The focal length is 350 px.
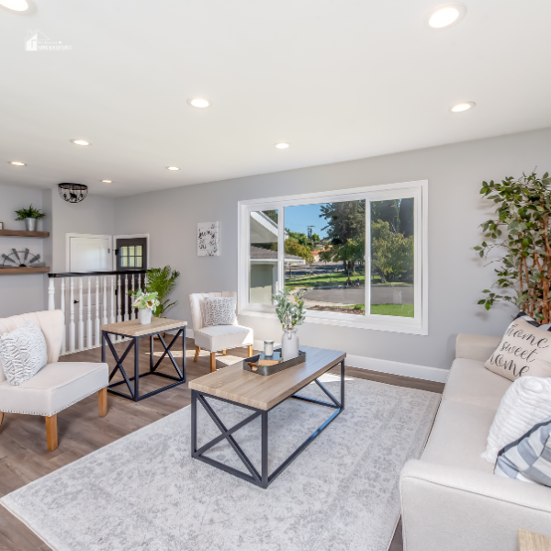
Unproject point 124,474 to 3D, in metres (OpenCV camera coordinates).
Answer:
(-0.93, 1.22, 2.13)

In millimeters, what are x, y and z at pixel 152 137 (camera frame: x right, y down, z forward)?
(-1149, -1295, 3250)

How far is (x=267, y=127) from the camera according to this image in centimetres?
299

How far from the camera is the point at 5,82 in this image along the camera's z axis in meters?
2.22

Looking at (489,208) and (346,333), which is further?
(346,333)

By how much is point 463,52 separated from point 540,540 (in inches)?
86.5

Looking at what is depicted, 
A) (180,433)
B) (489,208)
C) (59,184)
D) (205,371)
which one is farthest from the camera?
(59,184)

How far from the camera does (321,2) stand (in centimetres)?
153

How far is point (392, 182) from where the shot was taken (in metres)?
3.78

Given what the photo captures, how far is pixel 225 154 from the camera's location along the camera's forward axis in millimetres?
3812

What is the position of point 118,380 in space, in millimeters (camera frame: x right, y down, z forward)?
(-1703, 1144, 3771)

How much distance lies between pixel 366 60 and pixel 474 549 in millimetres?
2284

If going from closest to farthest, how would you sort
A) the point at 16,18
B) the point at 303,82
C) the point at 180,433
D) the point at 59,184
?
1. the point at 16,18
2. the point at 303,82
3. the point at 180,433
4. the point at 59,184

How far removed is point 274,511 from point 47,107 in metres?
3.14

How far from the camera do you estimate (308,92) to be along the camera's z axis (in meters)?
2.35

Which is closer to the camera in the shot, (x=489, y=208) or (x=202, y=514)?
(x=202, y=514)

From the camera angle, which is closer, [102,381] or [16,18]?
[16,18]

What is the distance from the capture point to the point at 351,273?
4246 millimetres

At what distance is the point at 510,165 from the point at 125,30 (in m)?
3.27

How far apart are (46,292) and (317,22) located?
599cm

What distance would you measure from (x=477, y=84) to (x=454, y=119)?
61 centimetres

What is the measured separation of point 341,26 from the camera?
66.3 inches

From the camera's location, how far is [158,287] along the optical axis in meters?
5.49
